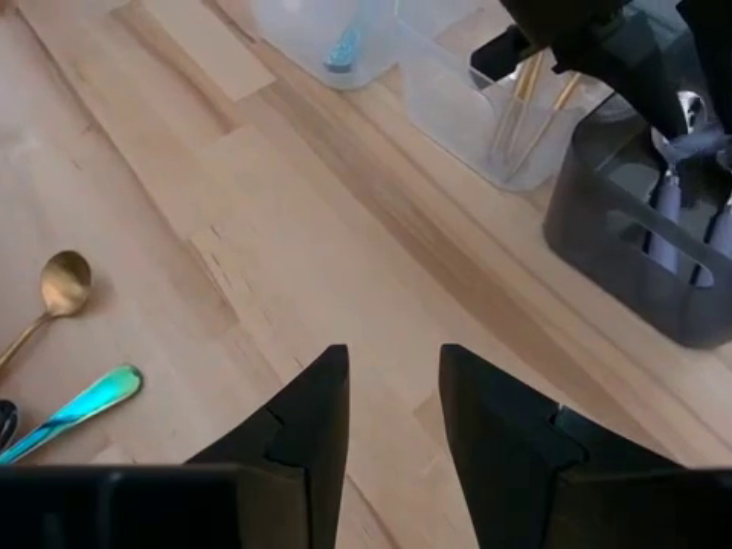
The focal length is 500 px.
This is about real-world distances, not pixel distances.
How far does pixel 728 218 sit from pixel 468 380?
314 mm

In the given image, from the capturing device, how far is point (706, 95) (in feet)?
1.150

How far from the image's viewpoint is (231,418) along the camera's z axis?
0.269m

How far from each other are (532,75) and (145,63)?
315mm

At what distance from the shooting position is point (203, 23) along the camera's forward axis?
43.5 cm

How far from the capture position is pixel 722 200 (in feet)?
1.080

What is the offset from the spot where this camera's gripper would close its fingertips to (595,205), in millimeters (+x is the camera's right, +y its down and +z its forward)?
(112, -56, 152)

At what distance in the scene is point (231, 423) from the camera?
0.877 feet

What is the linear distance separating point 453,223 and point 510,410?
0.866ft

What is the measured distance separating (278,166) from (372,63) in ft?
0.378

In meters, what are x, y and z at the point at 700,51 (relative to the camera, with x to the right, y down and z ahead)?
(0.152, -0.102, 0.227)

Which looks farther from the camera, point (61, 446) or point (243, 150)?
point (243, 150)

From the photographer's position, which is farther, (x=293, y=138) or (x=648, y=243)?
(x=293, y=138)

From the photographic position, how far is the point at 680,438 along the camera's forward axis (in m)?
0.262

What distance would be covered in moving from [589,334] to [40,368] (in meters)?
0.321

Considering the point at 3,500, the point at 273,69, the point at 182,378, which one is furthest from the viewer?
the point at 273,69

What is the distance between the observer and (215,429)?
266 mm

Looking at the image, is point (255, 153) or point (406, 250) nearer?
point (406, 250)

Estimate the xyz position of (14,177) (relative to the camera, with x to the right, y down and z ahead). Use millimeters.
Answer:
(-256, -71, 353)

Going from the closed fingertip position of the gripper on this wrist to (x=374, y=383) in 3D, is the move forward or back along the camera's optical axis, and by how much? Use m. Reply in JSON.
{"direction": "forward", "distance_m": 0.168}

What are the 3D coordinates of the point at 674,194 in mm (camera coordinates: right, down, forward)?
(201, -52, 326)

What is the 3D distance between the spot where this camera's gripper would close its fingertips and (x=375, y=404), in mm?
171

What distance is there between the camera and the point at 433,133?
1.204 ft

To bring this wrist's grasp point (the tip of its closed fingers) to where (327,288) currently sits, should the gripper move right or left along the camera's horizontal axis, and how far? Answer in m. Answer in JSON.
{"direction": "left", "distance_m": 0.032}

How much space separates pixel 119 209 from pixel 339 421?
1.034 feet

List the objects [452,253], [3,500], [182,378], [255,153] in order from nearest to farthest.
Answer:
1. [3,500]
2. [182,378]
3. [452,253]
4. [255,153]

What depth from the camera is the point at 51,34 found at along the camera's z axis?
0.431 metres
